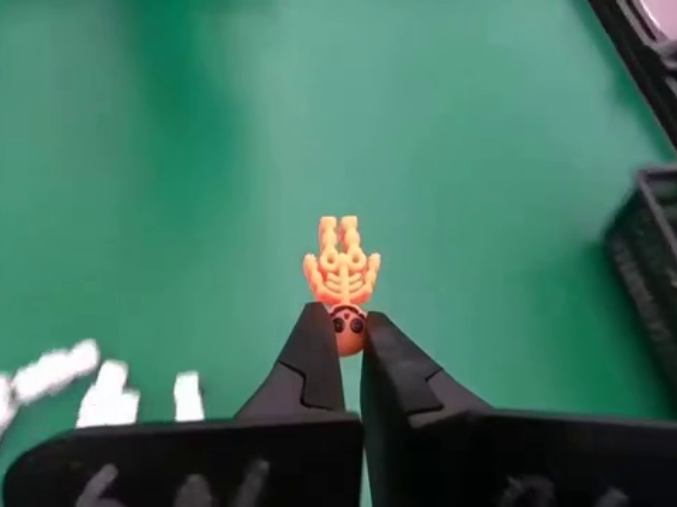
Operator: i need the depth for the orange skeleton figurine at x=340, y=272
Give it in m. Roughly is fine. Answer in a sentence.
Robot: From the lens, the orange skeleton figurine at x=340, y=272 is about 0.11 meters away.
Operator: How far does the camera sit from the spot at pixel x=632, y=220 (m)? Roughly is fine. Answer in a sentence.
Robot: The image puts the spot at pixel x=632, y=220 at a depth of 0.26 meters.
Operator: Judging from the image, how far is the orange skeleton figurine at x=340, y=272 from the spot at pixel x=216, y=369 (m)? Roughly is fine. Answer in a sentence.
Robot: Measured in 3D, the distance from the orange skeleton figurine at x=340, y=272 to the spot at pixel x=216, y=369 is 0.14 meters.
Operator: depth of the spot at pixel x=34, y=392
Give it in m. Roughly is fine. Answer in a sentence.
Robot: From the viewpoint of this photo, the spot at pixel x=34, y=392 is 0.20 meters away.
